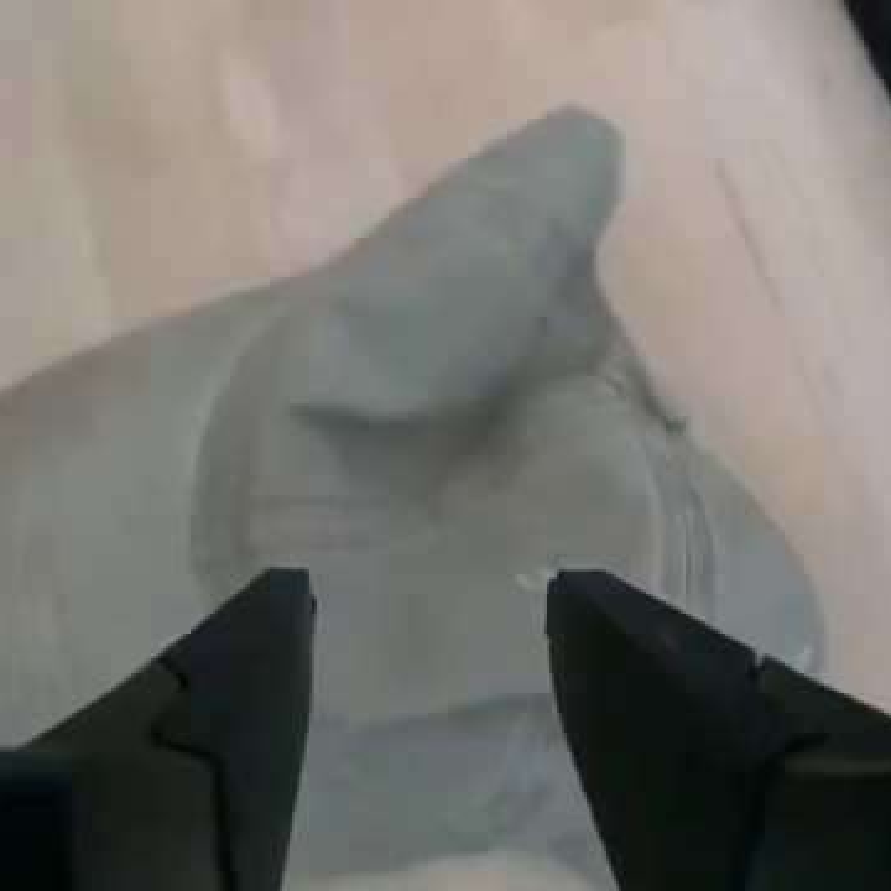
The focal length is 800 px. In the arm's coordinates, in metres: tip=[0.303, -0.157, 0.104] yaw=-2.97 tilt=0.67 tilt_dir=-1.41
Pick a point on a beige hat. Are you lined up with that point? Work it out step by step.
Beige hat: at (377, 471)
Going straight down, the gripper lands at: (390, 646)
Gap right in the picture: about -0.004 m
Gap up in the picture: about 0.040 m
Picture right, in the arm's axes = (cos(yaw), sin(yaw)) = (cos(-2.97), sin(-2.97)) = (-0.985, -0.171)
Picture up, in the arm's axes = (-sin(yaw), cos(yaw)) = (0.171, -0.985)
Move = gap right * picture right + gap up * picture up = -0.004 * (-0.985, -0.171) + 0.040 * (0.171, -0.985) = (0.011, -0.039) m
Goal = tip + move = (0.303, -0.157) + (0.011, -0.039) = (0.314, -0.196) m
Distance to move = sqrt(0.011^2 + (-0.039)^2) = 0.041 m
Lined up (within 0.02 m)? 0.041 >= 0.02, so no
